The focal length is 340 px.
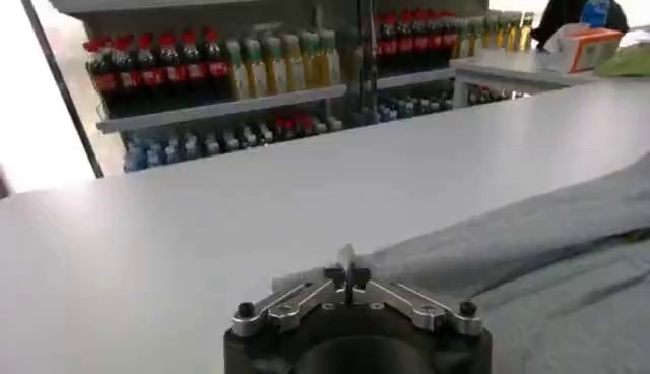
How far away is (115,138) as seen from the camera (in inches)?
57.80

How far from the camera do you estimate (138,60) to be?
1087 mm

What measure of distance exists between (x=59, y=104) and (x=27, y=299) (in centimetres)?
175.0

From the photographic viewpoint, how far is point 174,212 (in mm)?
375

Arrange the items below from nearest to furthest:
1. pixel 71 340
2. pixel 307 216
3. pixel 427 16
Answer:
pixel 71 340 < pixel 307 216 < pixel 427 16

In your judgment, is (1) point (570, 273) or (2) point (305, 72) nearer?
(1) point (570, 273)

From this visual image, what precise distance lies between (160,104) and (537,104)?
1115 millimetres

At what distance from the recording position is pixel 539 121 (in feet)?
1.845

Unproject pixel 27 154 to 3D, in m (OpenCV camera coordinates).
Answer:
(-1.457, -0.177, 1.625)

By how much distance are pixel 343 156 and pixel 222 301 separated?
0.959 ft

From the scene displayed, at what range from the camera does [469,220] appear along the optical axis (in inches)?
12.29

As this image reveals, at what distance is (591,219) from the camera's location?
0.971 ft

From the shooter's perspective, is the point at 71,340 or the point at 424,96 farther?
the point at 424,96

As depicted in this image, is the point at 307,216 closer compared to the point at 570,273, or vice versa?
the point at 570,273

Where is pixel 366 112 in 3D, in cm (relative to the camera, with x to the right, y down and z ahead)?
(15.5, -30.7, 130.3)

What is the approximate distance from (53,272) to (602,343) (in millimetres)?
414

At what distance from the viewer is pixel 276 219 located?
0.347 meters

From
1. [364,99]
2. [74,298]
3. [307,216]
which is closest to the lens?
[74,298]

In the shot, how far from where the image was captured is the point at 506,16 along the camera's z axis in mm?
1509

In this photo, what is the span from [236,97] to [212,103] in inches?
3.59

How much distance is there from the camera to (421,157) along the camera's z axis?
464 mm

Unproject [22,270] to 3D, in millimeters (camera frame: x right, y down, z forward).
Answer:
(-274, 72, 301)

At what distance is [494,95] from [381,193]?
1.525m
